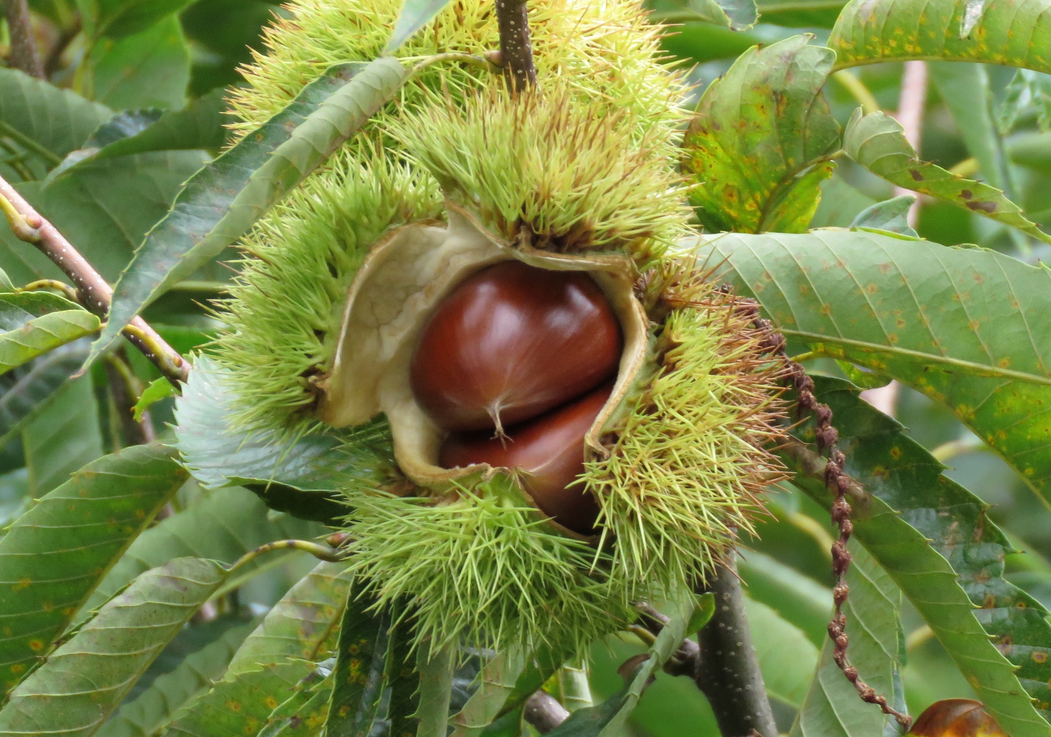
| the green leaf with brown blotch located at <249, 183> depth from viewpoint | 193 millimetres |
| the pale inner husk lining depth from viewpoint | 230 millimetres |
| the green stem located at <288, 546> depth from viewpoint | 257 millimetres |
